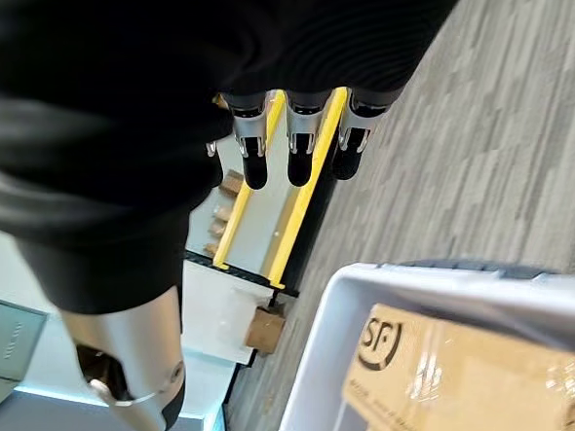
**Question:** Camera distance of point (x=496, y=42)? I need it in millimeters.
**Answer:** Looks like 945 mm.

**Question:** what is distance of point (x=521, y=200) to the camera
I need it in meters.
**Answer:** Its depth is about 0.694 m.

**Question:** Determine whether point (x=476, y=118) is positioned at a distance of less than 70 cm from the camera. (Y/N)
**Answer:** N

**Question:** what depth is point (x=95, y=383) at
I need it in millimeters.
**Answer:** Its depth is about 76 mm.

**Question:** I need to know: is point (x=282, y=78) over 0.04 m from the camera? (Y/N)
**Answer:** Y

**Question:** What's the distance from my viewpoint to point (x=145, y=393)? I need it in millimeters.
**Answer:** Close to 82 mm.

